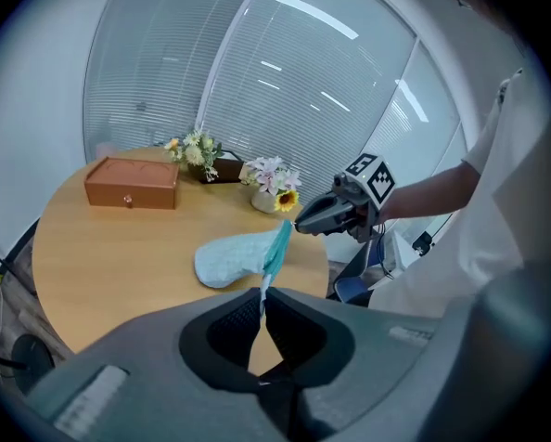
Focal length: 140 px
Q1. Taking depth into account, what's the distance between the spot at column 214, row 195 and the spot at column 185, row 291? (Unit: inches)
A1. roughly 13.6 in

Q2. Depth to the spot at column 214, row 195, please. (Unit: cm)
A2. roughly 47.3 cm

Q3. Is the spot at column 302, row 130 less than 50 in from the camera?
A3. yes

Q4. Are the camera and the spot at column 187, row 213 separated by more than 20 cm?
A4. yes

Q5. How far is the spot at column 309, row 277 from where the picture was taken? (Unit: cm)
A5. roughly 38.8 cm

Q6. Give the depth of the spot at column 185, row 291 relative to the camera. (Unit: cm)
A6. roughly 21.5 cm

